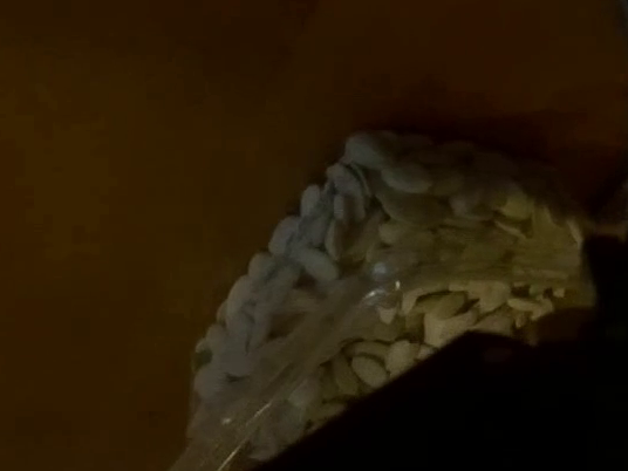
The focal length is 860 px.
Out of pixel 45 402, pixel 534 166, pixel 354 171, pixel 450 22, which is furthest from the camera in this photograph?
pixel 45 402

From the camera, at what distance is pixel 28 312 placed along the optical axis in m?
0.310

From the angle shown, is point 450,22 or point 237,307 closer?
point 450,22

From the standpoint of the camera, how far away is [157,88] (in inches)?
9.44

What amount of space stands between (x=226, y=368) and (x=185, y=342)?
1.51 inches

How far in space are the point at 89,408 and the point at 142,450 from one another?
58 millimetres

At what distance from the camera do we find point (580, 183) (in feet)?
1.050

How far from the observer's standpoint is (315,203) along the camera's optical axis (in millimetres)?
281

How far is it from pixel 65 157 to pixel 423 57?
0.103 meters

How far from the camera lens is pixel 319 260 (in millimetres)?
275

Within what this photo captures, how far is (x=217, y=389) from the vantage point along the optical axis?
1.079 ft

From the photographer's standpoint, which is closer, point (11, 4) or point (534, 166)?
point (11, 4)

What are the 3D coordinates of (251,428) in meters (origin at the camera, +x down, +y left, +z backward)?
(0.061, 0.019, -0.287)

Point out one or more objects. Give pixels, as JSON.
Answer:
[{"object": "container", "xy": [390, 307]}]

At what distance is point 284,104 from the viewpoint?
255 millimetres

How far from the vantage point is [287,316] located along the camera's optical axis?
28.5 cm

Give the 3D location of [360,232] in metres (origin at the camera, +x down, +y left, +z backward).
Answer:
(-0.001, -0.014, -0.267)

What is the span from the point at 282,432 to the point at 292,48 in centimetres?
16.0
